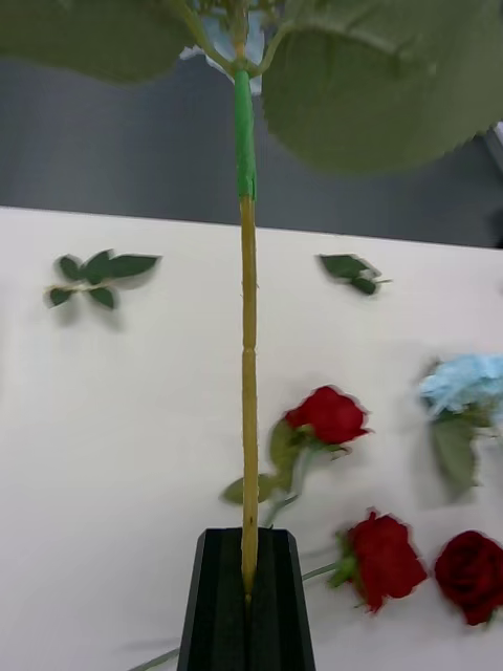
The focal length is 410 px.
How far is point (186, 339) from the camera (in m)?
0.516
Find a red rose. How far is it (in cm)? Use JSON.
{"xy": [472, 571], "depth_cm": 43.2}
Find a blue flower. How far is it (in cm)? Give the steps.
Position in the image: (456, 385)
Opposite edges: (460, 411), (462, 355)
Size in the image = sqrt((462 - 460)^2 + (411 - 355)^2) = 56 px
Actual size ≈ 7.4 cm
Distance = focal length * actual size / size in the image = 410 * 7.4 / 56 = 54.2 cm
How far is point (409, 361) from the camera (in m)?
0.595
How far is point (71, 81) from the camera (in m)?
1.739
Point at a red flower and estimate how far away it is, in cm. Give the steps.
Position in the image: (385, 558)
Opposite edges: (357, 570), (409, 543)
Size in the image = sqrt((409 - 357)^2 + (570 - 543)^2) = 59 px
Actual size ≈ 5.8 cm
Distance = focal length * actual size / size in the image = 410 * 5.8 / 59 = 40.3 cm
